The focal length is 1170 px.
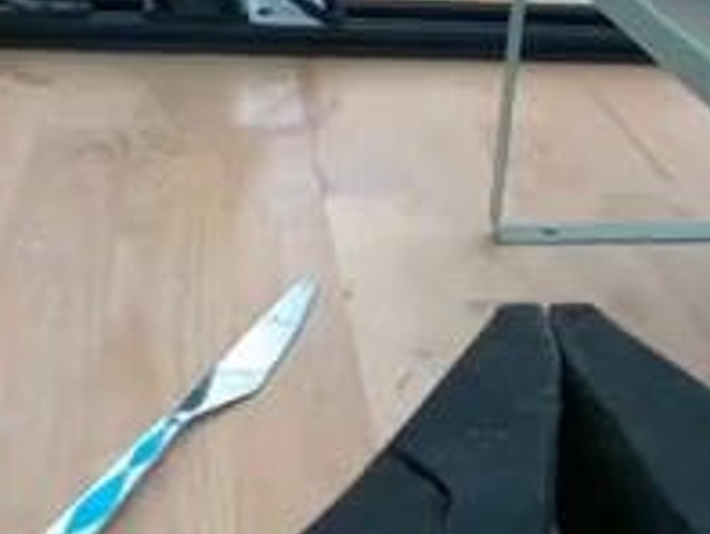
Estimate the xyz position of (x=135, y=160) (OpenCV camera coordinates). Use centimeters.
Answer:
(-11.0, -5.5, 59.0)

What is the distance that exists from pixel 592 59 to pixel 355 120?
215mm

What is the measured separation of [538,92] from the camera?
717 millimetres

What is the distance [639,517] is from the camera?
73mm

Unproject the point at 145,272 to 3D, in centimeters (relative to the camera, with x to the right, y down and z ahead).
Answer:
(-8.6, 0.1, 49.0)

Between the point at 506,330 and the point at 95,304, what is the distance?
384 millimetres

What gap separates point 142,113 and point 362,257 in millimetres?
198

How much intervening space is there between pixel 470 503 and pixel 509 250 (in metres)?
0.46

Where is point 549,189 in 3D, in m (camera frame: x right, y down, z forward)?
(0.100, -0.040, 0.589)

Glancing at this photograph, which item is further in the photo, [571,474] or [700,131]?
[700,131]

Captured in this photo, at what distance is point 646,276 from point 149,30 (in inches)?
14.73

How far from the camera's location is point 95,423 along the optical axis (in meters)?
0.40

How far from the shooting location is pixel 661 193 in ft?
1.94

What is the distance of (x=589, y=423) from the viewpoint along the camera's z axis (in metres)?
0.08

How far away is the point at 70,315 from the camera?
45.6cm

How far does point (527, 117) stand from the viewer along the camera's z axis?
0.68 metres

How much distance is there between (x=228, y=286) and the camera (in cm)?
48.2

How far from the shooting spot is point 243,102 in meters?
0.67

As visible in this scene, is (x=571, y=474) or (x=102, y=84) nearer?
(x=571, y=474)

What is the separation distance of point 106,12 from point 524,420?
723 millimetres
